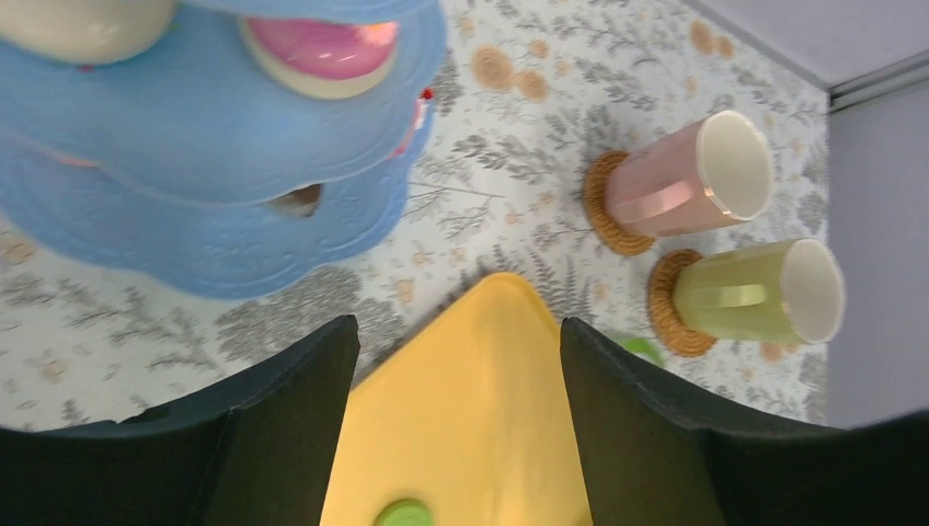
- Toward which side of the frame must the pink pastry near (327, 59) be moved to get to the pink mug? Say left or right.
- Right
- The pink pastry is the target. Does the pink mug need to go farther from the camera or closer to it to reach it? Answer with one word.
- Closer
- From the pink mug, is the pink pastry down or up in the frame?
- Up
